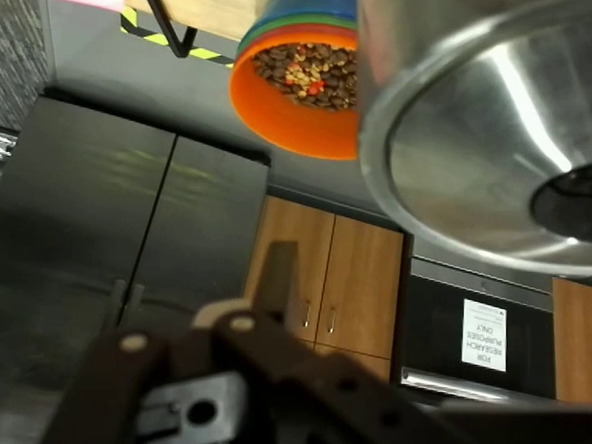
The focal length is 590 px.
camera range to the point at x=74, y=57 ... 2.27m
depth at the point at x=324, y=320 ... 2.89m
sensor-to-point at x=284, y=266 distance ... 0.14m
the point at x=116, y=96 depth estimate ... 2.48m
Distance (the point at x=92, y=260, the point at x=324, y=320) ... 1.16m
the point at x=159, y=179–the point at x=116, y=96 distance ... 0.39m
the point at x=43, y=116 z distance from camera ... 2.36m
